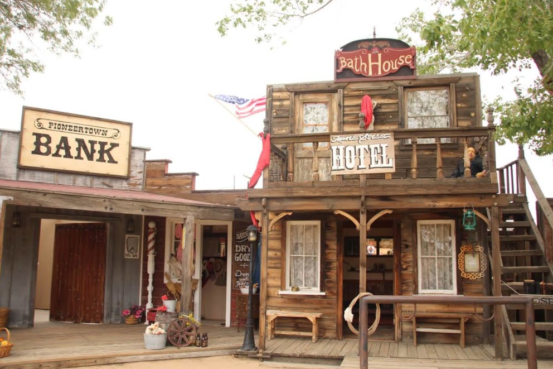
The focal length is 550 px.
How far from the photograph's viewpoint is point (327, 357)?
960 centimetres

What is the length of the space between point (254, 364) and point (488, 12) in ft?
22.8

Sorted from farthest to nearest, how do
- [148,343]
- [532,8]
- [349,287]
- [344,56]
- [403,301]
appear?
[349,287]
[344,56]
[148,343]
[532,8]
[403,301]

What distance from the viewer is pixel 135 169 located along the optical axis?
1407 centimetres

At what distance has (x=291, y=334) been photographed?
11.3 meters

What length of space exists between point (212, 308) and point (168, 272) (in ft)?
5.19

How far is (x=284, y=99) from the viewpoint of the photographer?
12.3 metres

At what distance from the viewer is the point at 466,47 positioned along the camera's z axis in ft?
38.4

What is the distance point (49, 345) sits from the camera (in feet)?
33.2

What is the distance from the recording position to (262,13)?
14.7m

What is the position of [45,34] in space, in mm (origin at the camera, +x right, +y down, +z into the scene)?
(-7972, -5174, 18802)

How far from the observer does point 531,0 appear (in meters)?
8.35

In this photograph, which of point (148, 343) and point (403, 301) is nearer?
point (403, 301)

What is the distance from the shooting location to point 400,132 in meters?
9.55

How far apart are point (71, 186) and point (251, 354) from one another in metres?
6.05

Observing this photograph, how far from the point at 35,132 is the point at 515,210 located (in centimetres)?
1101

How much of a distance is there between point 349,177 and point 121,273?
21.2ft

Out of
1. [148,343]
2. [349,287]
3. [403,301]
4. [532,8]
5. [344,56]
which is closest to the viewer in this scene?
[403,301]

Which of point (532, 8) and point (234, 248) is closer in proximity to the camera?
point (532, 8)

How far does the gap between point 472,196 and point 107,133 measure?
887 cm

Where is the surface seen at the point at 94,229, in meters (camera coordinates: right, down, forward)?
(-4.66, 1.16, 13.95)

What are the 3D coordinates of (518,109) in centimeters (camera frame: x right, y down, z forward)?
(543, -168, 1225)

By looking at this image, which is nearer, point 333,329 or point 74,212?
point 333,329
